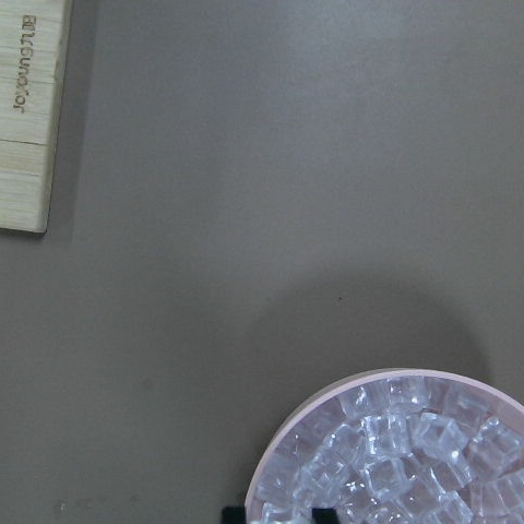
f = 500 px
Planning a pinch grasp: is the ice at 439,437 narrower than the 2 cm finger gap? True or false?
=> False
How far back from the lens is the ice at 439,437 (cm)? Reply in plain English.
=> The camera sees the ice at 439,437 at a depth of 31.7 cm.
